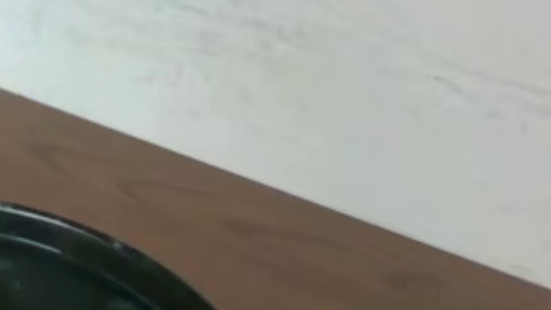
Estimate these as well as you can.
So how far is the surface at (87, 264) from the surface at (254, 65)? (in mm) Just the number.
273
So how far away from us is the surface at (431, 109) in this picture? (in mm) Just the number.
590
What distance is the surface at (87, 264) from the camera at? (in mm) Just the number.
409
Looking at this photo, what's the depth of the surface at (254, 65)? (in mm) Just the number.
613
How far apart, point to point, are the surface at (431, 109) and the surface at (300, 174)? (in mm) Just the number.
125
